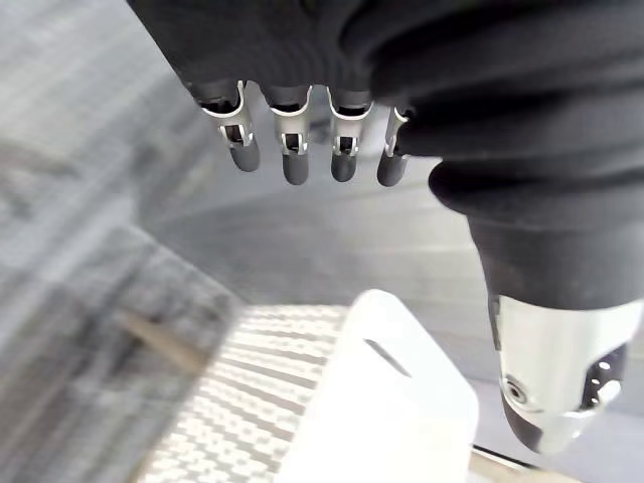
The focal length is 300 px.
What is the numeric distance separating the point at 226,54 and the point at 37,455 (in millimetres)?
698

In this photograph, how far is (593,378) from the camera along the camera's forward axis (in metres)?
0.063

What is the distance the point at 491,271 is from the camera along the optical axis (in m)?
0.064

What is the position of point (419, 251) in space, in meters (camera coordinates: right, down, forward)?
(0.086, 0.001, 0.298)

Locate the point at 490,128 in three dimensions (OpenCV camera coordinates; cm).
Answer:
(2.4, -1.8, 4.5)

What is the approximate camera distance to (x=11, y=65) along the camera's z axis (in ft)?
1.525

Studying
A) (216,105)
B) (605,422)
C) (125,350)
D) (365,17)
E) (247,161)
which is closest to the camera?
(365,17)

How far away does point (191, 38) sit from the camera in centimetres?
7.1

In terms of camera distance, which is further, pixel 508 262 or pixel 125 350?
pixel 125 350

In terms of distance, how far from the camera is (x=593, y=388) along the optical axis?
65mm

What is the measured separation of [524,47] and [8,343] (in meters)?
0.680

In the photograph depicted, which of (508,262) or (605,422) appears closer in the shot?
(508,262)

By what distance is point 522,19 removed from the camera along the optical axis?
0.037m

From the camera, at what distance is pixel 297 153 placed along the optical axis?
0.167 metres

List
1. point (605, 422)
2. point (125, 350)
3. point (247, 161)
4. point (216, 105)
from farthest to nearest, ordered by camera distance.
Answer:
point (125, 350) > point (605, 422) > point (247, 161) > point (216, 105)

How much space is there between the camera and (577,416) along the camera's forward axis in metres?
0.074

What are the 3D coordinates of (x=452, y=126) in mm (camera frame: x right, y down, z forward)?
(20, -21, 51)

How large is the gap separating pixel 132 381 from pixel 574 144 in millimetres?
730

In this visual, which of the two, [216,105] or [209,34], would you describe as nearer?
[209,34]

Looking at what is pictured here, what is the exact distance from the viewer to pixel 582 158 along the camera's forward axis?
0.041 meters

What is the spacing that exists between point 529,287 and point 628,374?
461mm

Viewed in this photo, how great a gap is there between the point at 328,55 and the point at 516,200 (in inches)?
1.78

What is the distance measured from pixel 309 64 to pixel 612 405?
0.631m
